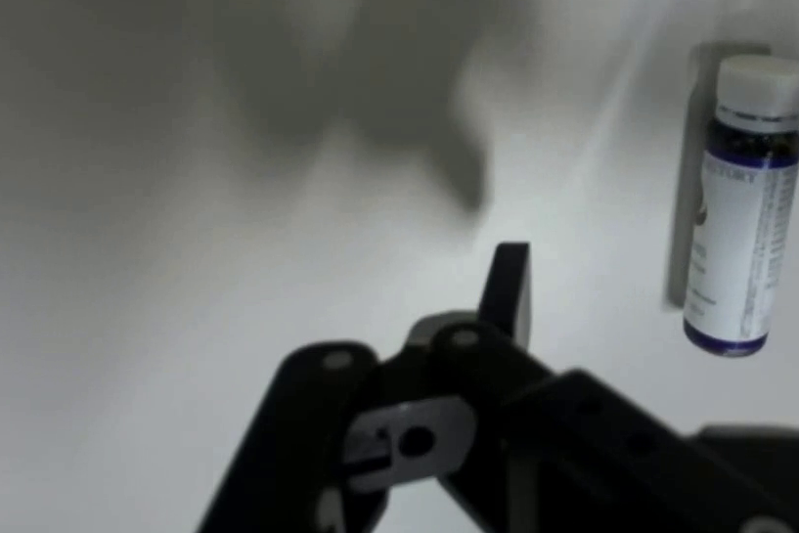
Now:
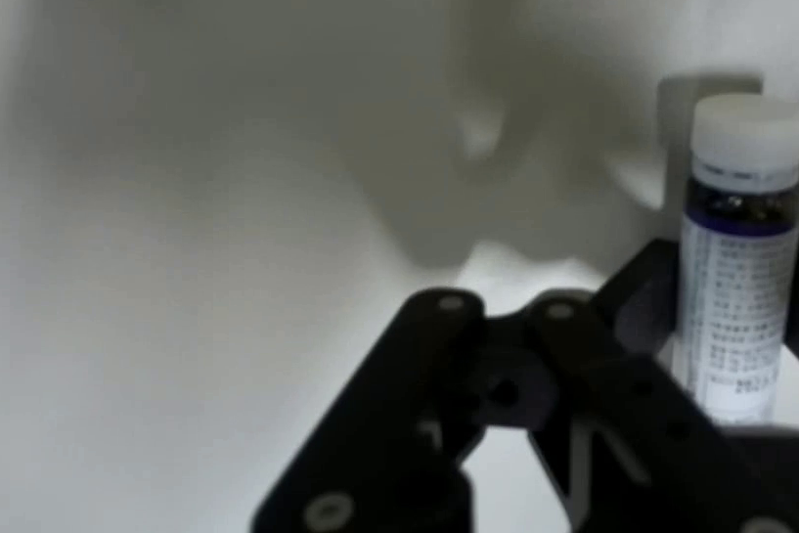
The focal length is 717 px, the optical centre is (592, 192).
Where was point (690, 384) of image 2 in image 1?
moved
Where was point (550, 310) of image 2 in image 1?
on the gripper
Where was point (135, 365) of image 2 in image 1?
[167, 307]
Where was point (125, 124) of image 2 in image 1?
[146, 79]
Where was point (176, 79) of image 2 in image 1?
[192, 33]
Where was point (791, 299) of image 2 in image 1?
moved
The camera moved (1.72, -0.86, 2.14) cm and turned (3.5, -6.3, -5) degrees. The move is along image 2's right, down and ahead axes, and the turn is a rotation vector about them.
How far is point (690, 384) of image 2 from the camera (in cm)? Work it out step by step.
In image 1: it moved, so can't triangulate
Depth by eye ~ 9.8 cm
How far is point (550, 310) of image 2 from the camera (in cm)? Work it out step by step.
In image 1: it moves with the camera, so can't triangulate
Depth by eye ~ 12.1 cm
